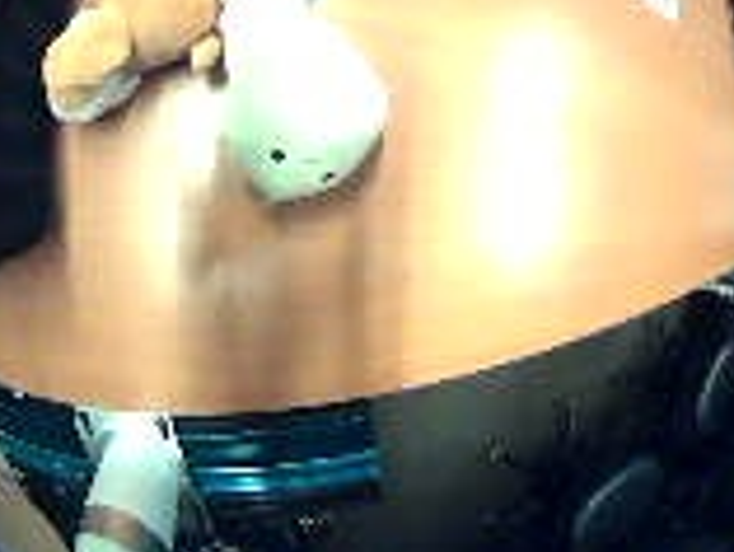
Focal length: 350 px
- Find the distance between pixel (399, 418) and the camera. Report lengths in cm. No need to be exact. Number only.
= 134
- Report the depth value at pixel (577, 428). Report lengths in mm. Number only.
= 1584
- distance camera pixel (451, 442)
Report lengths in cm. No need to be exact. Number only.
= 141
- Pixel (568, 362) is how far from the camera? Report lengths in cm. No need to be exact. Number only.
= 148
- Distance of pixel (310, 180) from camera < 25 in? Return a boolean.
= true
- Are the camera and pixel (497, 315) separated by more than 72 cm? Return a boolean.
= false
